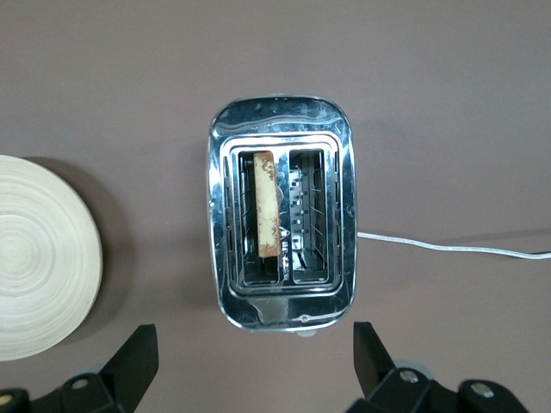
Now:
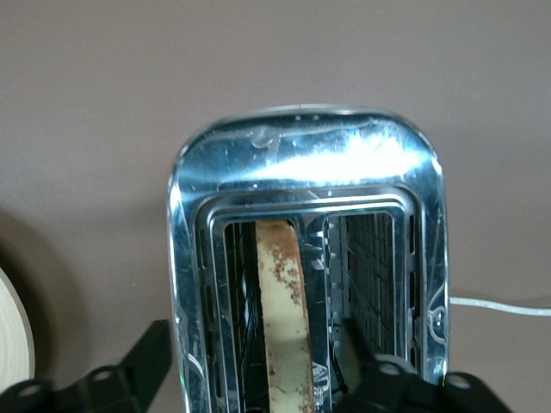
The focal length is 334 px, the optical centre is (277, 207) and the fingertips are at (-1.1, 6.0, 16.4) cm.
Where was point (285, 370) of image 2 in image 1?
[266, 211]
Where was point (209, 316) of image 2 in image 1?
[227, 203]
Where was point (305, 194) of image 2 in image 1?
[279, 138]
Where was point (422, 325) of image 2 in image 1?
[340, 210]
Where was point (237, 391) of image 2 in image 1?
[241, 249]
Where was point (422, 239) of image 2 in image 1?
[340, 164]
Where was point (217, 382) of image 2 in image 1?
[230, 242]
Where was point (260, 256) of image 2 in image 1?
[255, 162]
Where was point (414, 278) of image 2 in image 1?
[337, 185]
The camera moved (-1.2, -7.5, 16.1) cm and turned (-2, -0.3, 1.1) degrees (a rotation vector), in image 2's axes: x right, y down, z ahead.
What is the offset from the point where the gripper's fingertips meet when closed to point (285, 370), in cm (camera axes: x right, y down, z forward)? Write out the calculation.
Match in image 1: (266, 211)
Lens distortion: small
With the camera's turn undone = (266, 211) rotated by (2, 0.3, -1.1) degrees = (268, 200)
Disparity in y = 200 - 370 = -170 px
Pixels from centre = 200 - 207 = -7 px
Depth = (focal length · move down - pixels from centre · move ahead) / disparity = (334 · (-7.5) - (-7) · 16.1) / (-170) = (-2505 - (-112.7)) / (-170) = -2392.3 / (-170) = 14.1 cm
Right of the camera = (x - centre x) · depth / focal length = (285 - 277) · 14.1 / 334 = 0.3 cm
Down from the camera = (y - centre y) · depth / focal length = (370 - 207) · 14.1 / 334 = 6.9 cm
From the fingertips = (right, down, depth) - fingertips = (0.3, 6.9, 14.1) - (-1.1, 6.0, 16.4) = (1.4, 0.9, -2.3) cm
Between the fingers? yes
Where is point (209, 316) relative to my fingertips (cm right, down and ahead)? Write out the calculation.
Match in image 1: (227, 203)
Lens distortion: small
With the camera's turn undone = (227, 203) rotated by (2, 0.3, -1.1) degrees = (229, 192)
Disparity in y = 192 - 316 = -124 px
Pixels from centre = 192 - 207 = -15 px
Depth = (focal length · move down - pixels from centre · move ahead) / disparity = (334 · (-7.5) - (-15) · 16.1) / (-124) = (-2505 - (-241.5)) / (-124) = -2263.5 / (-124) = 18.3 cm
Right of the camera = (x - centre x) · depth / focal length = (209 - 277) · 18.3 / 334 = -3.7 cm
Down from the camera = (y - centre y) · depth / focal length = (316 - 207) · 18.3 / 334 = 6.0 cm
From the fingertips = (right, down, depth) - fingertips = (-3.7, 6.0, 18.3) - (-1.1, 6.0, 16.4) = (-2.6, 0.0, 1.9) cm
Between the fingers? no
